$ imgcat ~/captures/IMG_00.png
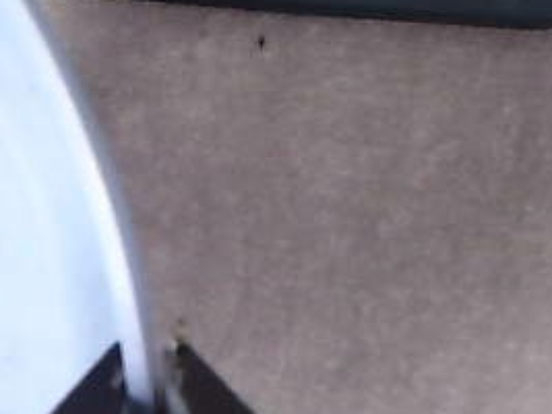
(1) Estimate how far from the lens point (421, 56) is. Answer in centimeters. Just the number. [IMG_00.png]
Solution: 33.7
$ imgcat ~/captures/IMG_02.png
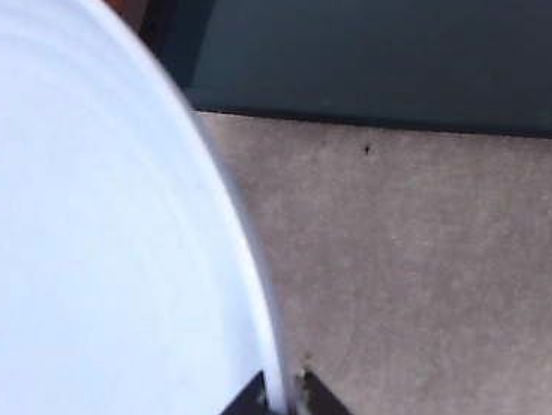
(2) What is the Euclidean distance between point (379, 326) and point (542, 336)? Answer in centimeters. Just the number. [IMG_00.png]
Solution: 5.0
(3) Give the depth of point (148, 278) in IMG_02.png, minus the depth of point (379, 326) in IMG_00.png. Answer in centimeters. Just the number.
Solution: -16.4
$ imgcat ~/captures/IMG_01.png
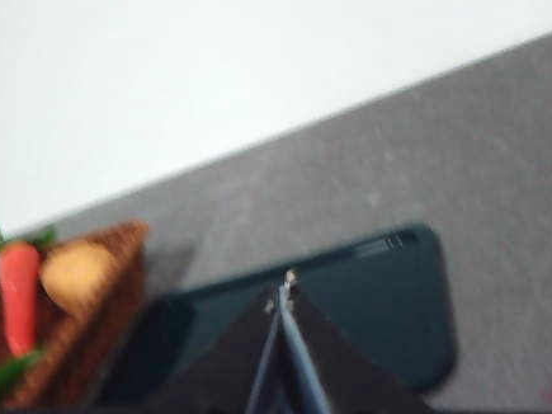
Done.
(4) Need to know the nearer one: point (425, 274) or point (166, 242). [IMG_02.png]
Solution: point (166, 242)
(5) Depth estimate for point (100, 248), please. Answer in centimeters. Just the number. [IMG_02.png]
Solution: 15.9
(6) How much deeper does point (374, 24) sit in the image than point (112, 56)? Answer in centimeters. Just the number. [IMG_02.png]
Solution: 22.8
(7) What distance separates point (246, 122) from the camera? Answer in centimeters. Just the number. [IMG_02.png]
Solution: 38.1
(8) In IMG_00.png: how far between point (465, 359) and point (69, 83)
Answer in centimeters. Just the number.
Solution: 22.5
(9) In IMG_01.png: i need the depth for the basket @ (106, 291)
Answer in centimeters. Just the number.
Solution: 46.9
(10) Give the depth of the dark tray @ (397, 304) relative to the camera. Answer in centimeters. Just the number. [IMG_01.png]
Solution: 38.6
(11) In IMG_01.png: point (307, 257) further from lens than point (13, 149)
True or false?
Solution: False.
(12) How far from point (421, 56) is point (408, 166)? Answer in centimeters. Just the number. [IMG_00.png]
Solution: 4.0
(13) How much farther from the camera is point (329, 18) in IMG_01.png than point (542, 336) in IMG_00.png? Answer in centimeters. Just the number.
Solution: 39.4
